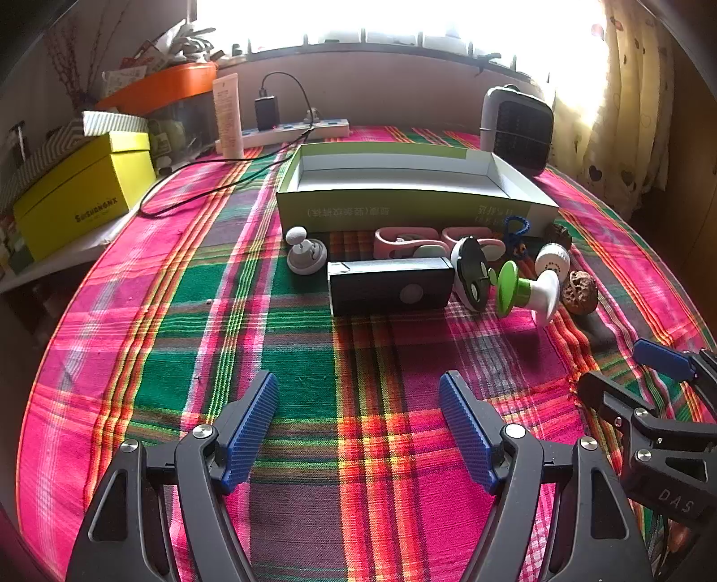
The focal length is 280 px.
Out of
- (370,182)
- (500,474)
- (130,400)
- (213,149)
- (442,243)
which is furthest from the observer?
(213,149)

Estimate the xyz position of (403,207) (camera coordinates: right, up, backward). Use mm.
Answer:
(33, 70, -190)

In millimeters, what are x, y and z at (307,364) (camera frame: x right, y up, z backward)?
(-25, -29, -130)

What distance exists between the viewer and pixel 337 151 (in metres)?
0.283

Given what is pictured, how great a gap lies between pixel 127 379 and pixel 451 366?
0.181m

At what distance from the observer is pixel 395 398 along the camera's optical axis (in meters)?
0.117

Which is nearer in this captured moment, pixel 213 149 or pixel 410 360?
pixel 410 360

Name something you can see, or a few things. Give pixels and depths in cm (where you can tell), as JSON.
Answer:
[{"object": "open green-and-white box", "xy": [416, 196], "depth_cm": 18.3}, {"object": "yellow box", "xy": [84, 191]}, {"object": "green-and-white spool", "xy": [524, 290], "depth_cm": 13.0}, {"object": "power strip", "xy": [291, 131], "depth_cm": 41.2}, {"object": "upright tube", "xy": [228, 115], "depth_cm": 30.3}]

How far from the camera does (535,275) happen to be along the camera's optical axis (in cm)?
17.6

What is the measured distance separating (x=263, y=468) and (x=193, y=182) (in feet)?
1.215

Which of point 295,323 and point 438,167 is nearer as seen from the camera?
point 295,323

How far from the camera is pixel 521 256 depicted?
17.9 centimetres

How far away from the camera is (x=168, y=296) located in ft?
0.527

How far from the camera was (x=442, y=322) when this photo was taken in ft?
0.483

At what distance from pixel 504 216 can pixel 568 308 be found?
9.1 centimetres

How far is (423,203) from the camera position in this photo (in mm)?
187

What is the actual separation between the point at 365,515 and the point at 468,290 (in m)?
0.118

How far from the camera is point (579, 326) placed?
142mm
